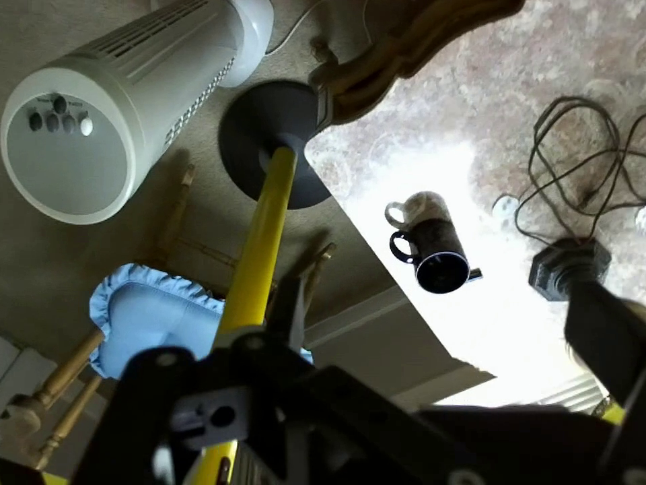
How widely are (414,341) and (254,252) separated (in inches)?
26.75

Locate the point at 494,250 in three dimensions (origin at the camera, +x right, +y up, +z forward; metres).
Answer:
(0.289, -0.014, 0.820)

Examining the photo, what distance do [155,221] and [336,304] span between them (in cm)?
62.5

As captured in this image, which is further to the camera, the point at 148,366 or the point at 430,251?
the point at 430,251

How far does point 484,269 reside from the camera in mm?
845

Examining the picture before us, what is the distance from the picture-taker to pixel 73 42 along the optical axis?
46.77 inches

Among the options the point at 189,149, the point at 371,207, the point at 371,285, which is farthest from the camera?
the point at 371,285

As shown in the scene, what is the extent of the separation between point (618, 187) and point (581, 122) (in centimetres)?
13.5

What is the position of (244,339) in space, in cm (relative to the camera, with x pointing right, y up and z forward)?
(-1.8, -2.3, 11.6)

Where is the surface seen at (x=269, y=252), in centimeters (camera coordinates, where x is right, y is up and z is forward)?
(-9.5, -1.7, 88.1)

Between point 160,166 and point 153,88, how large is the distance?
0.779 metres

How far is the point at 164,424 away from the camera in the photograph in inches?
3.54

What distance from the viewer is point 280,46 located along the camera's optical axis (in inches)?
46.21

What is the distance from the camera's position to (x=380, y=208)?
781 mm

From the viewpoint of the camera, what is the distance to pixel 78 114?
1.755 feet

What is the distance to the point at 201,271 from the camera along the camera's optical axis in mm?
1347

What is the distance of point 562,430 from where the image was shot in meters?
0.089

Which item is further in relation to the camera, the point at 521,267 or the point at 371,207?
the point at 521,267

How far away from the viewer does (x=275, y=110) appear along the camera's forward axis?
123.0cm

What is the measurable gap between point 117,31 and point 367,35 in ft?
2.112

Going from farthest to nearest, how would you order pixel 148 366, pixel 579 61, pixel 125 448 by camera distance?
pixel 579 61
pixel 148 366
pixel 125 448

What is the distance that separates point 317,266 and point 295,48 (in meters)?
0.570
